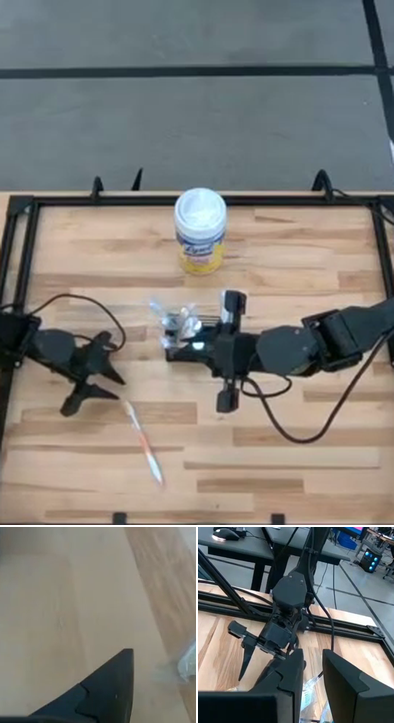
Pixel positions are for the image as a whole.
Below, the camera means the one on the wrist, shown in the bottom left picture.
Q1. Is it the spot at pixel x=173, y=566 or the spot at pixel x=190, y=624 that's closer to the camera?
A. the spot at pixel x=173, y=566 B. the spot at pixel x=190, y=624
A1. B

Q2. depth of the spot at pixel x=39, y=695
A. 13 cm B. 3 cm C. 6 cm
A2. A

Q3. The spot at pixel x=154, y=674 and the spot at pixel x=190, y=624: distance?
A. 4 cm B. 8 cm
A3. A

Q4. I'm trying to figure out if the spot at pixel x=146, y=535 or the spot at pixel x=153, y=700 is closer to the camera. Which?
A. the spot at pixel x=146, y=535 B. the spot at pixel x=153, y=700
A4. B

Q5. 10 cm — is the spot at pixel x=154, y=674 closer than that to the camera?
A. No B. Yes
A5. A

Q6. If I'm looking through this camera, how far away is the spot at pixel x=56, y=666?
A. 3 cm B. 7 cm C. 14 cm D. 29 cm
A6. C

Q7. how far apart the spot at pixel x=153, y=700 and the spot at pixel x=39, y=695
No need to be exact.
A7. 5 cm.

